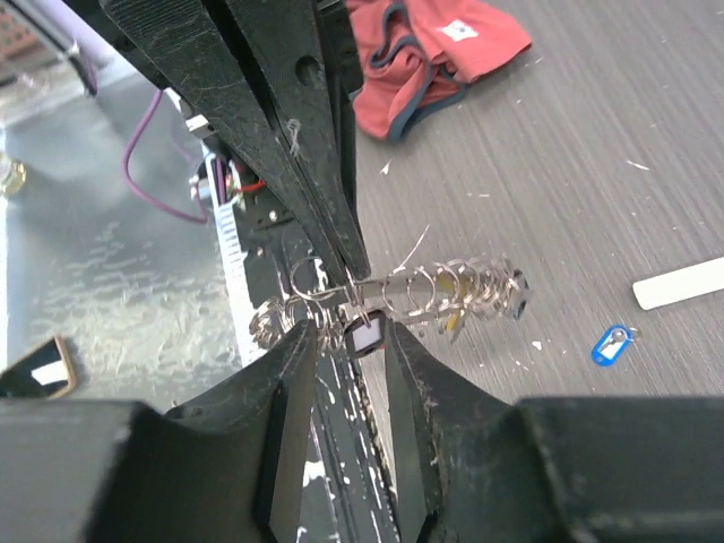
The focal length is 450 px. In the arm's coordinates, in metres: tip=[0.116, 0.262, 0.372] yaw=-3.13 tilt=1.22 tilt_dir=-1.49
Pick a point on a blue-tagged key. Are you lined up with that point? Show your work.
Blue-tagged key: at (617, 338)
Going straight down, the gripper lands at: (415, 403)
Gap right in the image ≈ 0.211 m
Gap up in the image ≈ 0.061 m
Image right, in the arm's axes = (cos(yaw), sin(yaw)) = (cos(-3.13), sin(-3.13)) = (-1.000, -0.012)
Image up, in the arm's axes = (-sin(yaw), cos(yaw)) = (0.012, -1.000)
Move = gap right × image right + gap up × image up = 0.211 × (-1.000, -0.012) + 0.061 × (0.012, -1.000) = (-0.210, -0.064) m
Target = tip + move = (0.116, 0.262) + (-0.210, -0.064) = (-0.094, 0.198) m
Distance to move = √((-0.210)² + (-0.064)²) = 0.220 m
Lined up (within 0.02 m)? 0.220 ≥ 0.02, so no
